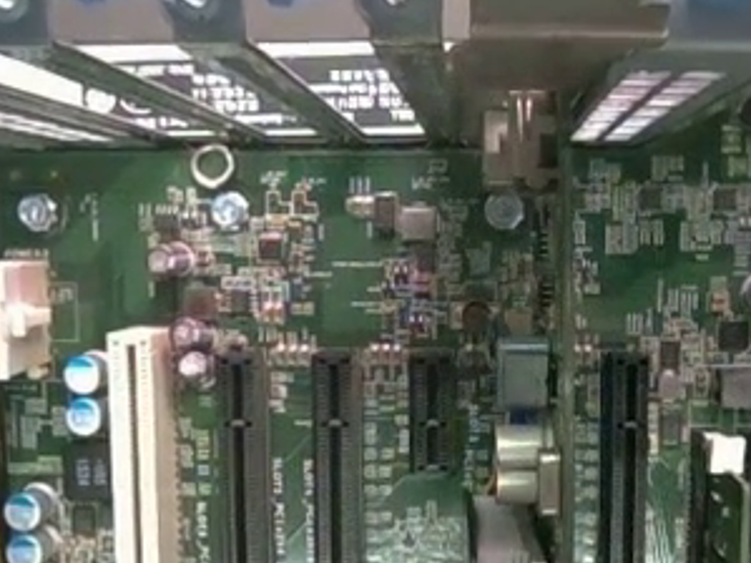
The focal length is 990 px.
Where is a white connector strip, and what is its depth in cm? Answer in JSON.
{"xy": [136, 350], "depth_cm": 20.2}
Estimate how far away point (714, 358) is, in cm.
21.2
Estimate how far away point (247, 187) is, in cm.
21.0
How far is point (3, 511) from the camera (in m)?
0.22
